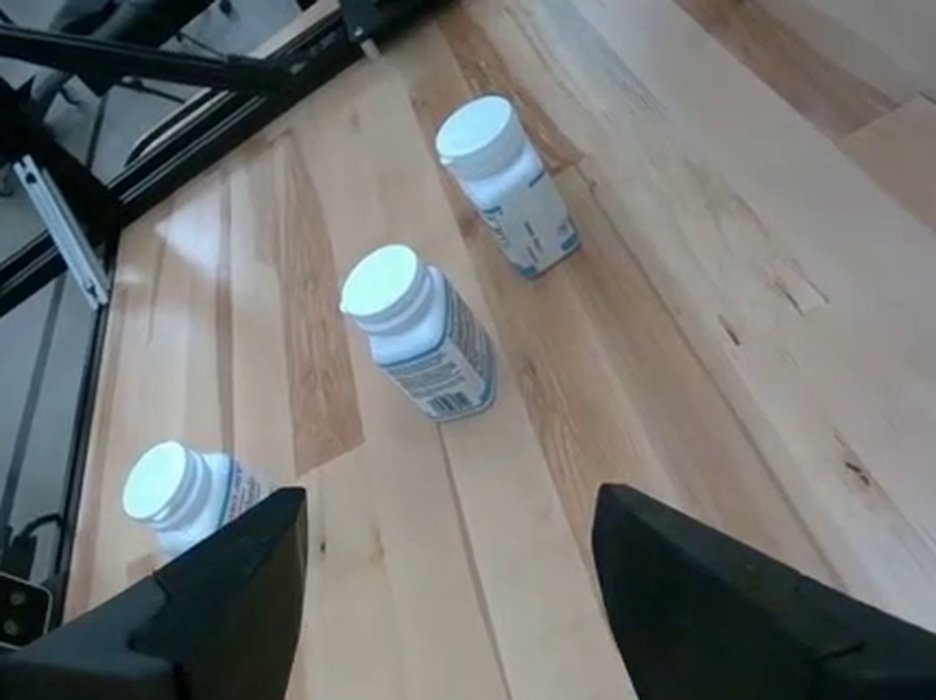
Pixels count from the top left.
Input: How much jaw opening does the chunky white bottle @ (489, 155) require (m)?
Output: I'd say 0.037 metres.
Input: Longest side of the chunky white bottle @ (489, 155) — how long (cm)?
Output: About 9.2 centimetres.
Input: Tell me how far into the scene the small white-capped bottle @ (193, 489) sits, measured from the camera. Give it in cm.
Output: 32.5 centimetres or so.
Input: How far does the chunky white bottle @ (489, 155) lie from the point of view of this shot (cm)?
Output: Around 33.0 centimetres.
